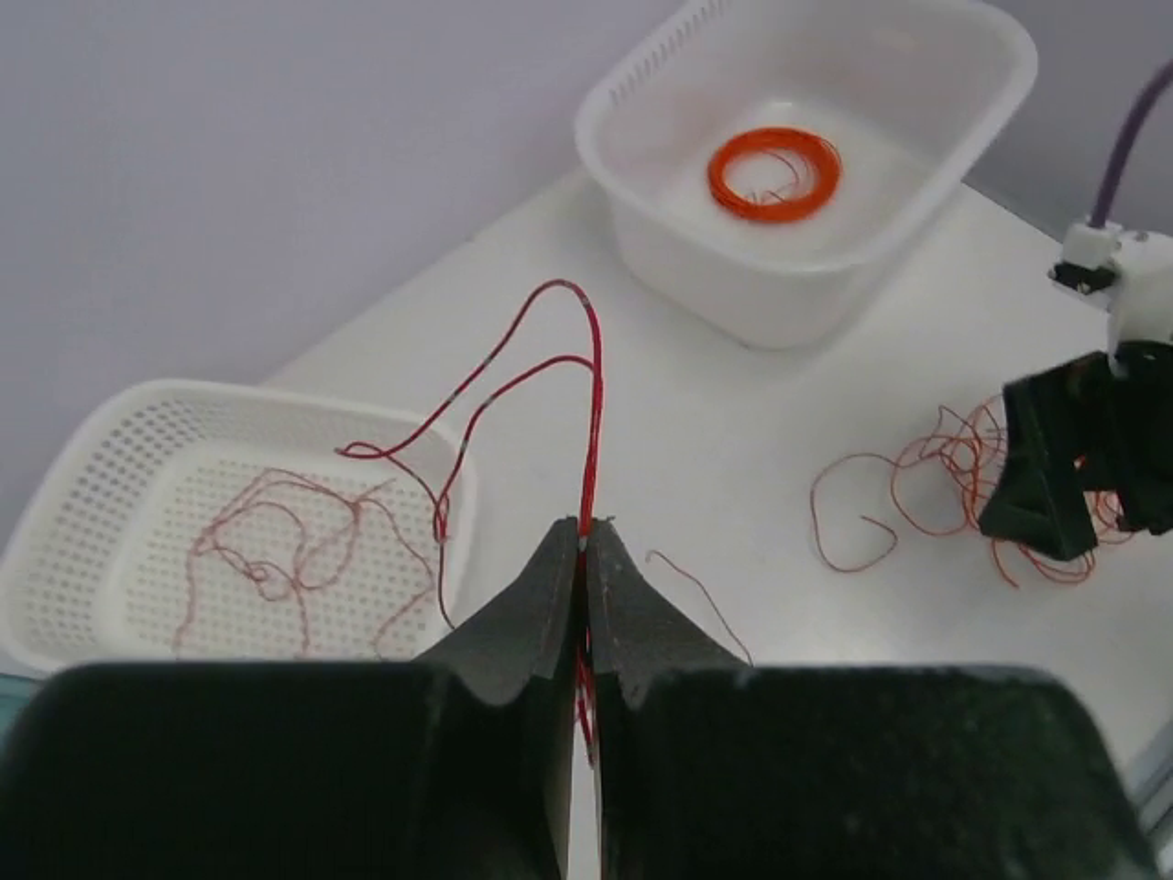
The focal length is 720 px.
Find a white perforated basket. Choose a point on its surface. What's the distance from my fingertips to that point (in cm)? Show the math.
Where the fingertips would meet: at (583, 534), depth ~ 14.9 cm
White perforated basket: at (103, 582), depth ~ 60.3 cm
Ahead = object depth - fingertip depth = 60.3 - 14.9 = 45.4 cm
Right of the fingertips ~ -41.2 cm
Down from the fingertips ~ 9.4 cm
Distance = sqrt(ahead**2 + right**2 + down**2) = sqrt(45.4**2 + (-41.2)**2 + 9.4**2) = 62.0 cm
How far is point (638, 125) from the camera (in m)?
0.66
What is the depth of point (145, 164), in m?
0.50
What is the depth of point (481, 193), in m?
0.71
